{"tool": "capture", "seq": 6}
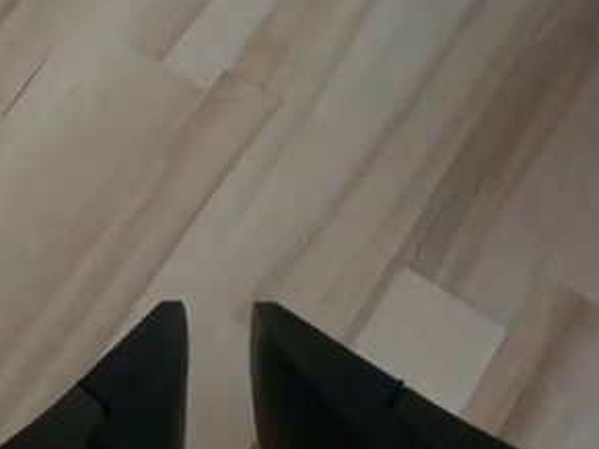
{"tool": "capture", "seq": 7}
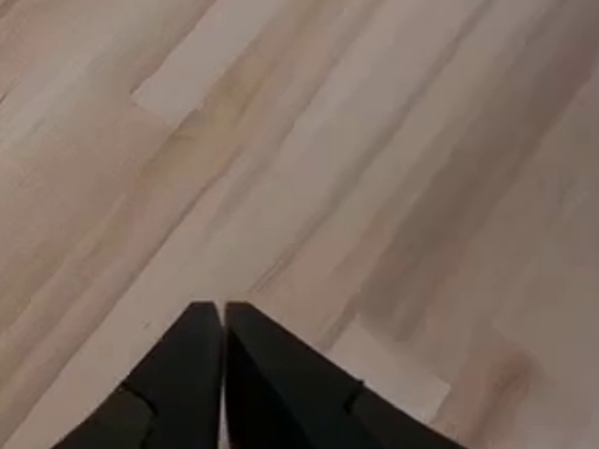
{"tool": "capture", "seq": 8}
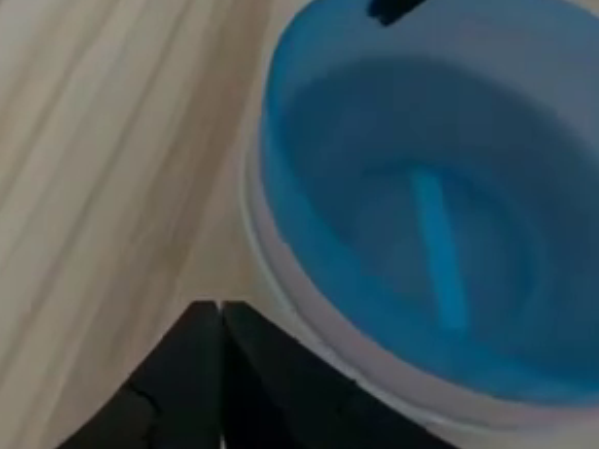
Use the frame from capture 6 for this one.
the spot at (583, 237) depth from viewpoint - 26 cm.
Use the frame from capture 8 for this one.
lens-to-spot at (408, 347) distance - 20 cm.
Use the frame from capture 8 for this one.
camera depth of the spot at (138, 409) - 7 cm.
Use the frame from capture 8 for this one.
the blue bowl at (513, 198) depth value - 32 cm.
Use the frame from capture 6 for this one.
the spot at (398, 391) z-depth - 8 cm.
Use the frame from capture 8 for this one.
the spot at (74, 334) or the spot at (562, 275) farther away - The spot at (562, 275).
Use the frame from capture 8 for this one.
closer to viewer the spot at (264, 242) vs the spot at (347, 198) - The spot at (264, 242).
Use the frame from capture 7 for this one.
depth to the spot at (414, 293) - 26 cm.
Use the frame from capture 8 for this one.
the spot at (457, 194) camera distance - 32 cm.
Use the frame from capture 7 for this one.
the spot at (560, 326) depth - 26 cm.
